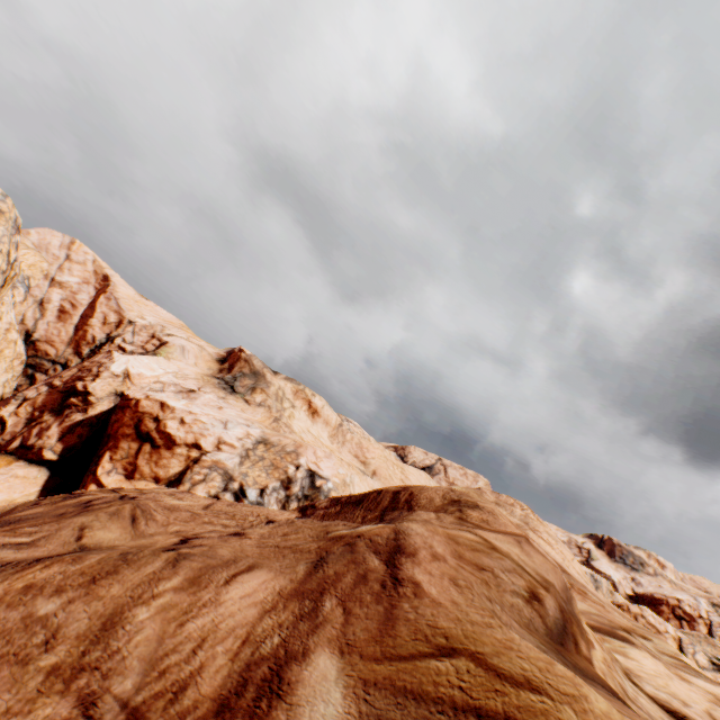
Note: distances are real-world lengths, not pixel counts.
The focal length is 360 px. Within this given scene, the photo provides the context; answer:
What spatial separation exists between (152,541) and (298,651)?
166 inches

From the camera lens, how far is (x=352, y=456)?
4197cm

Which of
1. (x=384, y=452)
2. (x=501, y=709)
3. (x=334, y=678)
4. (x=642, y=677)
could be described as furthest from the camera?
(x=384, y=452)

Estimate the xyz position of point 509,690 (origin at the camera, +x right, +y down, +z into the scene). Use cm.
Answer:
(164, 362, 395)

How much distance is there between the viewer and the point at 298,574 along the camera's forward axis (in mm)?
6172

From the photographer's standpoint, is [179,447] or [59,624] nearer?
[59,624]

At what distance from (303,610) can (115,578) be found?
2.63m

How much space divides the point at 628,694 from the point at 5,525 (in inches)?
485

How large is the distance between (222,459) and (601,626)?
21394mm

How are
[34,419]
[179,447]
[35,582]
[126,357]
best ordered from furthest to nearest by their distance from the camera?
[126,357] > [34,419] > [179,447] > [35,582]

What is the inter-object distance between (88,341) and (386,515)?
3588 centimetres

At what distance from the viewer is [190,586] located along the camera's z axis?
16.9 ft

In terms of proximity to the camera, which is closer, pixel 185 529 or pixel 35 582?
pixel 35 582

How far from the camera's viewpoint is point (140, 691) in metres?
3.95

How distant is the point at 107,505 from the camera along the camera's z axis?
27.5 feet

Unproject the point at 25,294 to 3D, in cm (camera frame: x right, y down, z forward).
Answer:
(-3225, -634, 3469)

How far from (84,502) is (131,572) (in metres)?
5.34

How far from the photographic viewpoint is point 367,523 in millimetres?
10875

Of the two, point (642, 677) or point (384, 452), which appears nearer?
point (642, 677)

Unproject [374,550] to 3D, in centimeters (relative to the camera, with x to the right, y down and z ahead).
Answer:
(26, 358, 676)

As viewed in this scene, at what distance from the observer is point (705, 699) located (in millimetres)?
6734

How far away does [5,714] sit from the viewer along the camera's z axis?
11.9 ft

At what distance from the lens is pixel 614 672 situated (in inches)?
253
